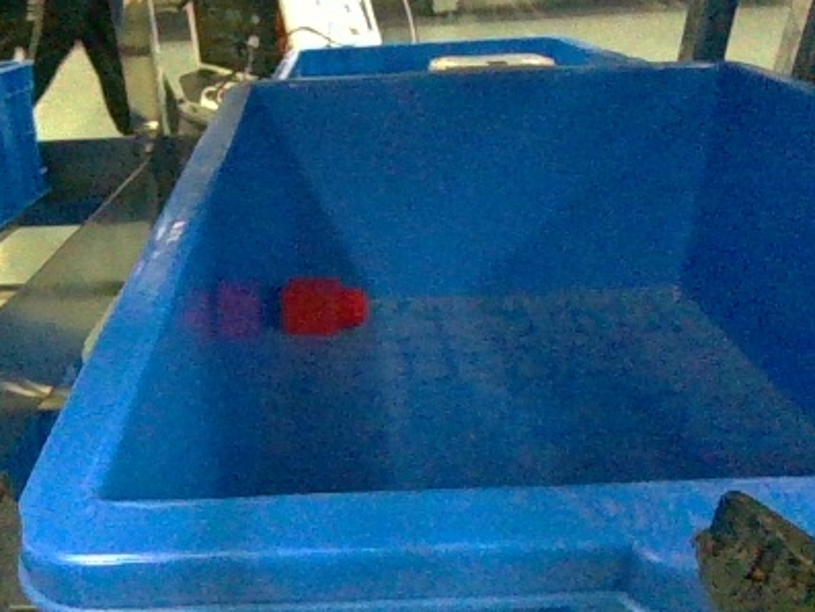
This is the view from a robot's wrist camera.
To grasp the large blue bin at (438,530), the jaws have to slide right.
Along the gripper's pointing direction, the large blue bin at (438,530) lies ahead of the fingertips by 0.039 meters.
